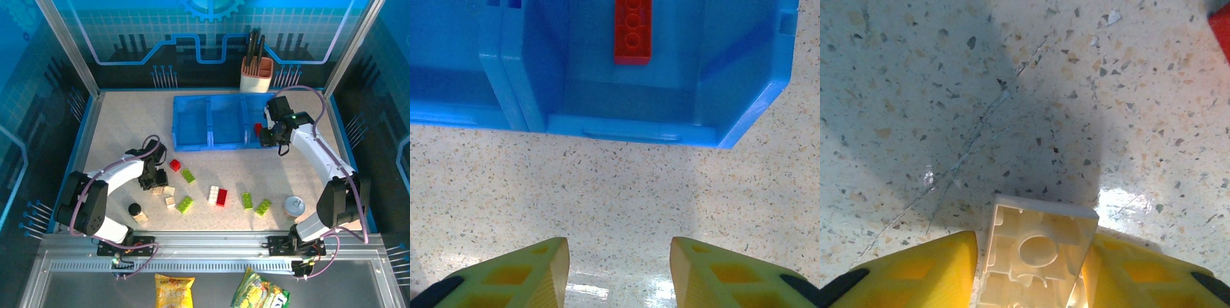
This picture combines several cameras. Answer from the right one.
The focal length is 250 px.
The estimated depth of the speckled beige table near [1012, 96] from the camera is 83 millimeters.
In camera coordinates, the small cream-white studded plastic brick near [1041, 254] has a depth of 85 millimeters.
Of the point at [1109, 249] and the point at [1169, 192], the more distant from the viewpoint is the point at [1169, 192].
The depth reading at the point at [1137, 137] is 90 millimeters.
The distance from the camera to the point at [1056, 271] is 89 millimeters.
